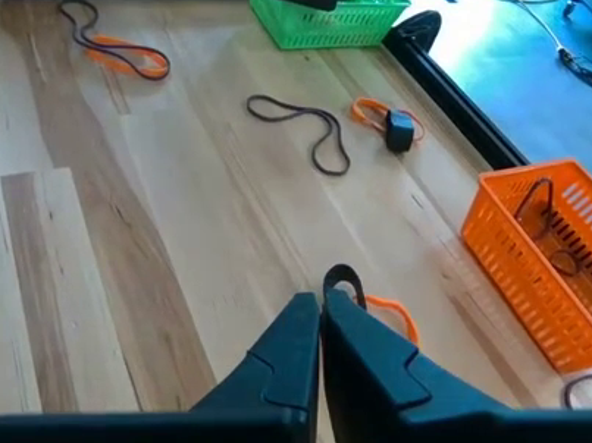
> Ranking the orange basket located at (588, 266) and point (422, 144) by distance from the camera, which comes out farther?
point (422, 144)
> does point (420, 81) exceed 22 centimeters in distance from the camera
Yes.
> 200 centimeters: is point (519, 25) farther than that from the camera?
Yes.
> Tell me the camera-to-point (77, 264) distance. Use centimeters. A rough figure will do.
28
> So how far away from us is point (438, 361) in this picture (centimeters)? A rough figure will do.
31
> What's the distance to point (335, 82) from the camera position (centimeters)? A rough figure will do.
48
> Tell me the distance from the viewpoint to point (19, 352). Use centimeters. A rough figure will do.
24
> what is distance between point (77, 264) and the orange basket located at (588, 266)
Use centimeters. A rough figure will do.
39
